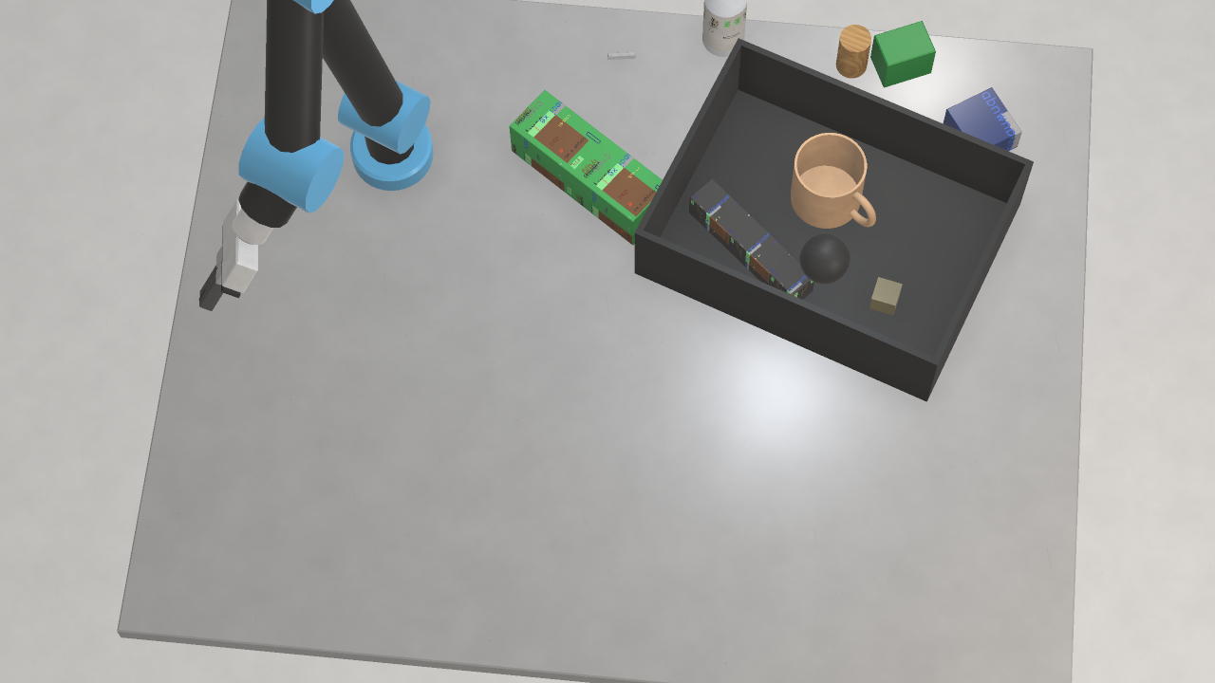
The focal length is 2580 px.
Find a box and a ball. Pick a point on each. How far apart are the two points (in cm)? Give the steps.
Box: pixel (985, 119), depth ~ 328.2 cm
Ball: pixel (825, 258), depth ~ 314.3 cm
Difference in the image plane ~ 28.1 cm
Depth difference = 328.2 - 314.3 = 13.9 cm
Distance = sqrt(difference in the image plane**2 + depth difference**2) = sqrt(28.1**2 + 13.9**2) = 31.3 cm
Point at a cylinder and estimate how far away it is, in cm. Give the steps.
Pixel: (853, 51)
Opposite edges: (849, 77), (857, 25)
Span in pixels = sqrt((857 - 849)**2 + (77 - 25)**2) = 53 px
True span ~ 7.1 cm
Depth = focal length * true span / span in pixels = 2580 * 7.1 / 53 = 345.6 cm
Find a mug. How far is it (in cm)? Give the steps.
Pixel: (830, 182)
Opposite edges: (829, 132), (834, 226)
Span in pixels = sqrt((834 - 829)**2 + (226 - 132)**2) = 94 px
True span ~ 11.8 cm
Depth = focal length * true span / span in pixels = 2580 * 11.8 / 94 = 323.9 cm
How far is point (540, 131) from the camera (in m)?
3.25
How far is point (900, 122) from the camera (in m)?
3.23
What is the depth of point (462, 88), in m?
3.36
